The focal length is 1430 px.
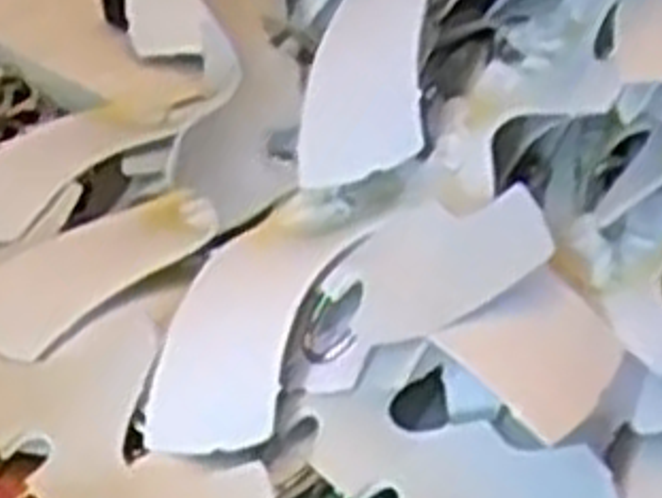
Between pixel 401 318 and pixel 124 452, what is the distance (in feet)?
0.280

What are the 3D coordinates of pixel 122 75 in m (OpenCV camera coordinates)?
(-0.076, -0.064, 0.522)

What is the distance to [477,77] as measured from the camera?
393mm

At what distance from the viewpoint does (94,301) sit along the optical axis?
416 mm

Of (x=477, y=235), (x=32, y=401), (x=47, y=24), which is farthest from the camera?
(x=47, y=24)

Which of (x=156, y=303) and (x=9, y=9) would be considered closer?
(x=156, y=303)

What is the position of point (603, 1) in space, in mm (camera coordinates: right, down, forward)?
(69, -63, 360)

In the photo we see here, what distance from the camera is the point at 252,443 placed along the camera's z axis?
38.6cm

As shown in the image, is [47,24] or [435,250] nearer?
[435,250]

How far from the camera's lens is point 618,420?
1.194ft

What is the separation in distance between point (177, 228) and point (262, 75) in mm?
56

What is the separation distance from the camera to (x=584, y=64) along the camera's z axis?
0.361 metres

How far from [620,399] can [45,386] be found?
0.159m

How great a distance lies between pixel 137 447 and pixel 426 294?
0.092 metres

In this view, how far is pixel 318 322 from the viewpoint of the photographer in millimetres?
396

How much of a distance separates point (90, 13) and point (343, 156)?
0.684 feet

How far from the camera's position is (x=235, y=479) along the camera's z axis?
1.235 ft

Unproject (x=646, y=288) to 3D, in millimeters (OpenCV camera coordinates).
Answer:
(77, 10, 349)

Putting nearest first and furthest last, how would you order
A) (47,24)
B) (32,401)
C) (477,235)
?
(477,235) < (32,401) < (47,24)

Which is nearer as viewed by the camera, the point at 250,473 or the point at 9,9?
the point at 250,473

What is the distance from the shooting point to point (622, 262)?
359 millimetres

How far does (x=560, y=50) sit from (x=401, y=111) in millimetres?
45

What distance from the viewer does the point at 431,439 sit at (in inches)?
14.79
